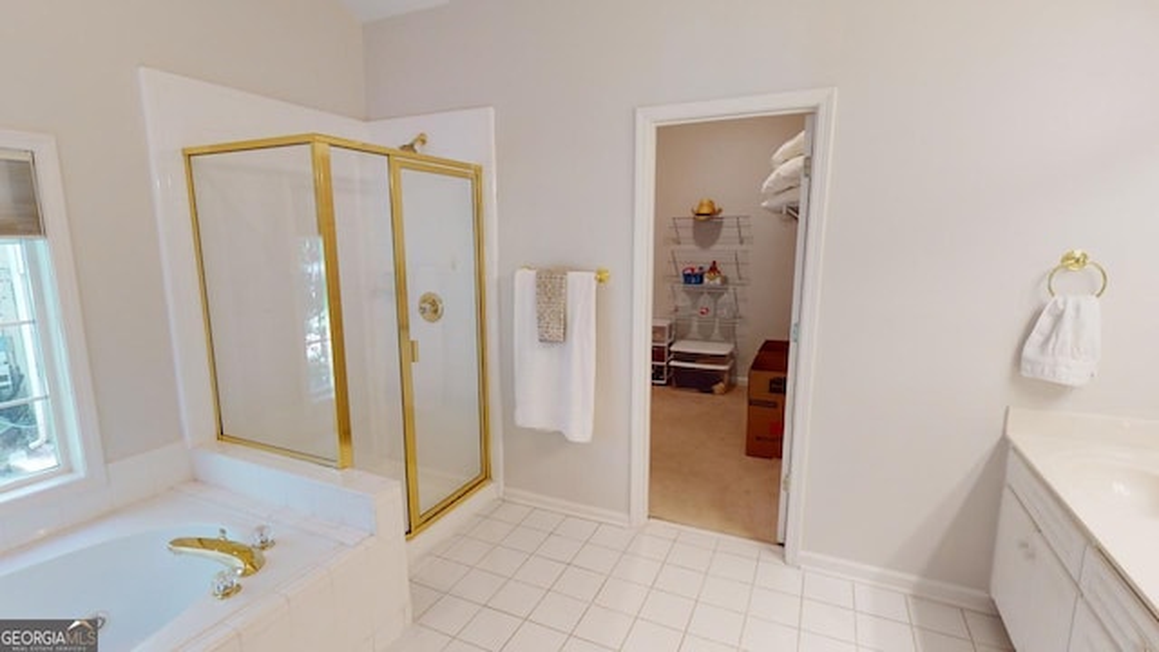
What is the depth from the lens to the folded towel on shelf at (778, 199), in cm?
313.5
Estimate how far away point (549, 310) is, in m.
2.57
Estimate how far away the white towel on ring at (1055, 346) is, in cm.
180.7
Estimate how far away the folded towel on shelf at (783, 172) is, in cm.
275.7
